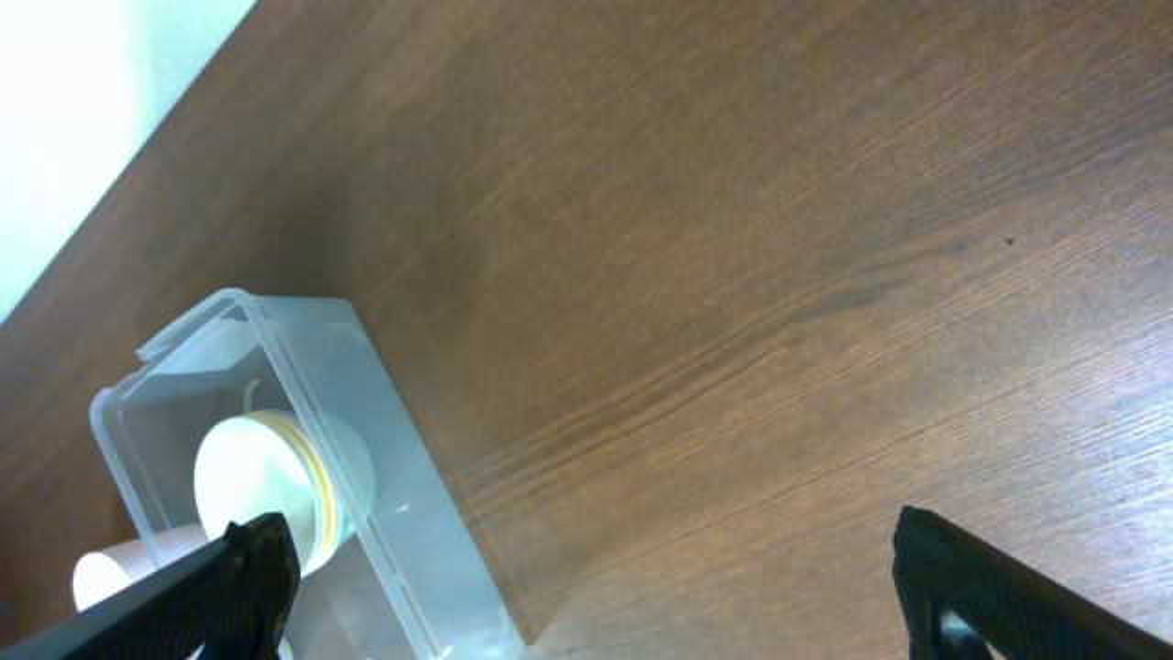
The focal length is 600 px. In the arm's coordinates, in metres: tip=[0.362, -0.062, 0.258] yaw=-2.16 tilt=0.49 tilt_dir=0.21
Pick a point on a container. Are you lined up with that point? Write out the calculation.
Container: at (299, 338)
Spot straight below the gripper: (749, 349)
Error right in the picture ~ -0.268 m
Error up in the picture ~ 0.001 m
Picture right, in the arm's axes = (cos(yaw), sin(yaw)) = (cos(-2.16), sin(-2.16)) = (-0.556, -0.831)
Picture up, in the arm's axes = (-sin(yaw), cos(yaw)) = (0.831, -0.556)
Move = error right * picture right + error up * picture up = -0.268 * (-0.556, -0.831) + 0.001 * (0.831, -0.556) = (0.150, 0.222) m
Goal = tip + move = (0.362, -0.062) + (0.150, 0.222) = (0.512, 0.160) m
Length of the move = sqrt(0.150**2 + 0.222**2) = 0.268 m
Lined up (within 0.02 m)? 0.268 >= 0.02, so no
